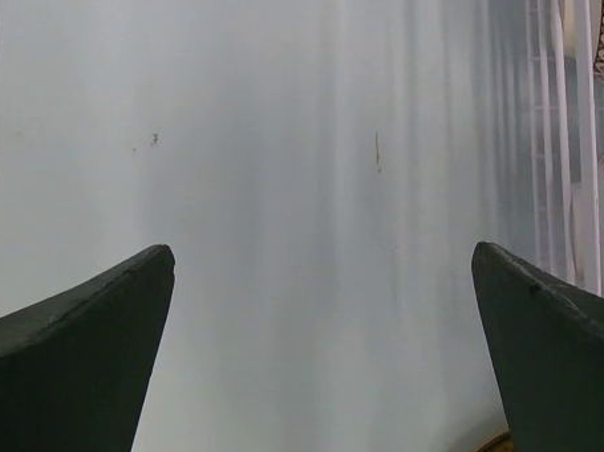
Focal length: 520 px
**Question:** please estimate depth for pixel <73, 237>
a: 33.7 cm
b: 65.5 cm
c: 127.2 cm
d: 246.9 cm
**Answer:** a

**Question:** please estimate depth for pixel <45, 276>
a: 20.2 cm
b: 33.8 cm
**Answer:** b

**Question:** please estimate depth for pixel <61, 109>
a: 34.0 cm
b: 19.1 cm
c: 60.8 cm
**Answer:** a

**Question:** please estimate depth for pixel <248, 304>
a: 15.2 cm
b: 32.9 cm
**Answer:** b

